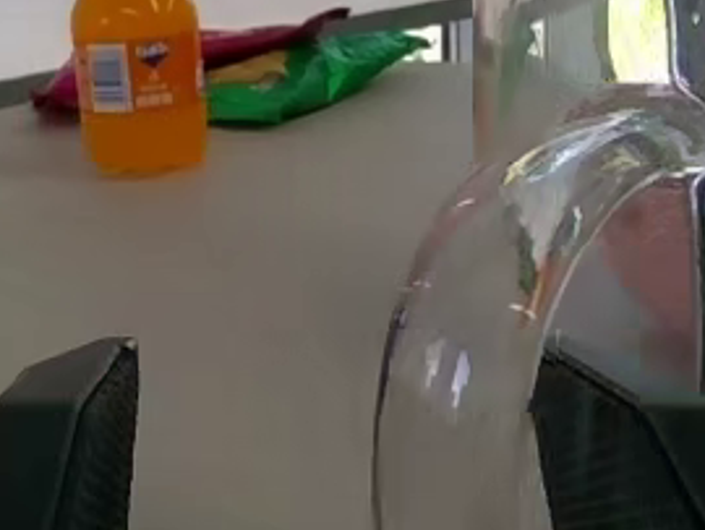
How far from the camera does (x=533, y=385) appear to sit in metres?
0.096

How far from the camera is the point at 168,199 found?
0.448 m

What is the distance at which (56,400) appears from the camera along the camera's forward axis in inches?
3.01

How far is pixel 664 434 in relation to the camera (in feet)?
0.254

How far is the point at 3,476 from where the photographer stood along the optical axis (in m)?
0.069

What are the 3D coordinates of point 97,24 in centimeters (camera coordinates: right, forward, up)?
(-11.7, 47.3, 11.1)

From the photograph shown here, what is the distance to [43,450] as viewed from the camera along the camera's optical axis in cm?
7.1

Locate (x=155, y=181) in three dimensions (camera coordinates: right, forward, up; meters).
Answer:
(-0.092, 0.480, 0.039)

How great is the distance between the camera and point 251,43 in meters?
0.627

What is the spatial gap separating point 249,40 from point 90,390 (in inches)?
22.37

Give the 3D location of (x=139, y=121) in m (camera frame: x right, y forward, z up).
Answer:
(-0.100, 0.484, 0.068)

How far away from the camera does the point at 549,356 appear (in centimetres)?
9.5

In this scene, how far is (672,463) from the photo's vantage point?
0.075 m
